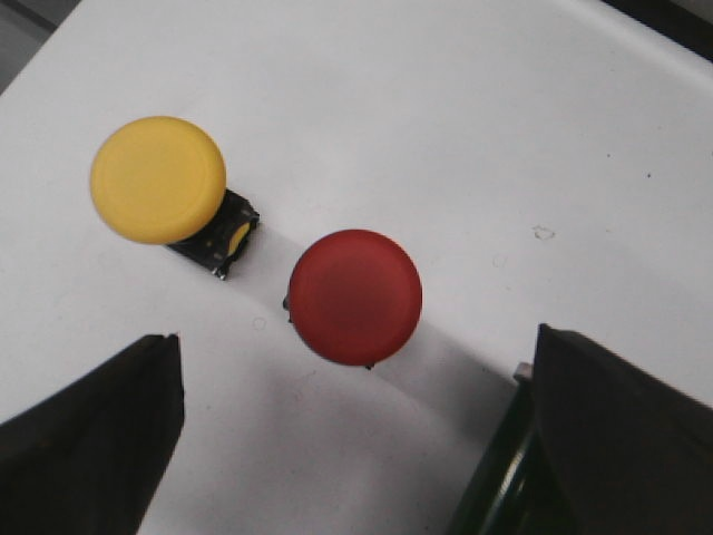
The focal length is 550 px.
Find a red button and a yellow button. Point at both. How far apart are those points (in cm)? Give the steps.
Red button: pixel (354, 283), depth ≈ 15.6 cm
Yellow button: pixel (159, 167), depth ≈ 15.9 cm
Gap in the image plane ≈ 6.6 cm
Depth gap = 15.9 - 15.6 = 0.3 cm
Distance = √(gap in the image plane² + depth gap²) = √(6.6² + 0.3²) = 6.6 cm
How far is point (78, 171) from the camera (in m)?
0.234
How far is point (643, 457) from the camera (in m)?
0.077
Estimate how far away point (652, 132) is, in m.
0.252
